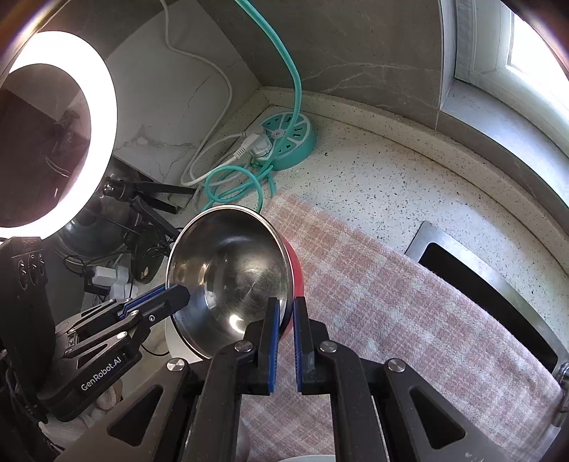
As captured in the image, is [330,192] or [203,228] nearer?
[203,228]

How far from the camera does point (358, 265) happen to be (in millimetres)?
231

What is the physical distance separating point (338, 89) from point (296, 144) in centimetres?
11.8

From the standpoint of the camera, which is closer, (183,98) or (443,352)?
(443,352)

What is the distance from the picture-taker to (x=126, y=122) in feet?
0.794

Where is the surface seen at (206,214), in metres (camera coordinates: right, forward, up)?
(-0.060, 0.157, 0.024)

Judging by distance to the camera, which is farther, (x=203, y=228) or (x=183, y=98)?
(x=183, y=98)

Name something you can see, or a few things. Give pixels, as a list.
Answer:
- ring light (103, 107)

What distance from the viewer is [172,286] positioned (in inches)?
5.97

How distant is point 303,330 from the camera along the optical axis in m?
0.090

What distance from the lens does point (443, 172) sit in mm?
242

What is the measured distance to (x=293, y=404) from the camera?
0.211 meters

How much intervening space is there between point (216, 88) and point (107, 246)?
46.2 cm

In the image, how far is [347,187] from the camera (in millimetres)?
295

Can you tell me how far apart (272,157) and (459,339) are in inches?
13.54

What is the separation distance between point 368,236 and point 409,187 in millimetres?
106

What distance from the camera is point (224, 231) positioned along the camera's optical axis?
16.8 centimetres

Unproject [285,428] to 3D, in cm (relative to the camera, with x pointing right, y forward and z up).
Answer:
(-0.1, 20.4, -22.9)
